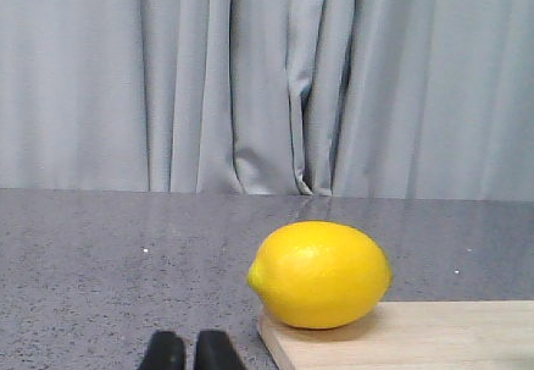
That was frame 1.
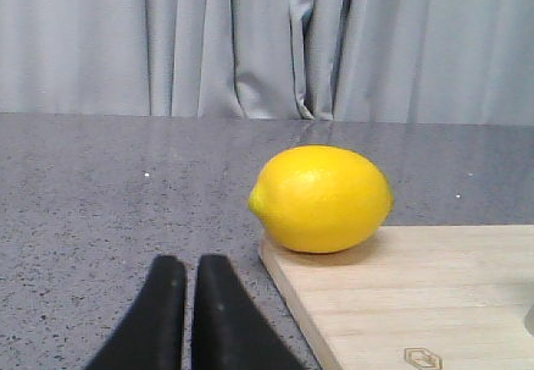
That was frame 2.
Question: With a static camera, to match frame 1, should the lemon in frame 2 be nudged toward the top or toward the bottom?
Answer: toward the bottom

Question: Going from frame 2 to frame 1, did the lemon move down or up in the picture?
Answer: down

